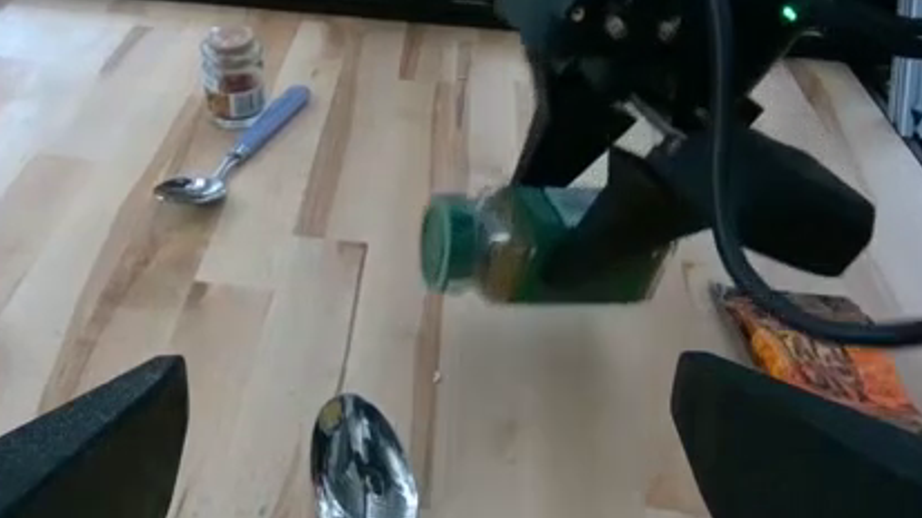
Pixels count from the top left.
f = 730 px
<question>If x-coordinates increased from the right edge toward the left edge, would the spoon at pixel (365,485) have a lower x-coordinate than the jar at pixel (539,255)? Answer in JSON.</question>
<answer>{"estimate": "no"}</answer>
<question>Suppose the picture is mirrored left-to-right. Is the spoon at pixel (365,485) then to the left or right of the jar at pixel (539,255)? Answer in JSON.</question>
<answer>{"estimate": "right"}</answer>
